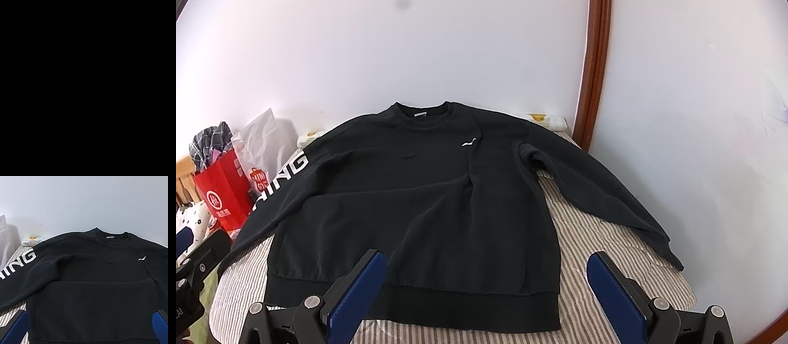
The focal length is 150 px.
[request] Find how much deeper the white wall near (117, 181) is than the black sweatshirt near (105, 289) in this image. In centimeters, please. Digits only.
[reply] 16
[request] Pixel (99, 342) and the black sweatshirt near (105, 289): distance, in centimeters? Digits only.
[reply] 17
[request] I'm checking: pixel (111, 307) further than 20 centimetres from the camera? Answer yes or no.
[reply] Yes
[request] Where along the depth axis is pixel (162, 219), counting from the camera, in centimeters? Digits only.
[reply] 64
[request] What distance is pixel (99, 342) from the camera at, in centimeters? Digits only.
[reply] 26
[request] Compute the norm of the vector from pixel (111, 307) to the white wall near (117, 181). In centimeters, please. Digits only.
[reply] 51
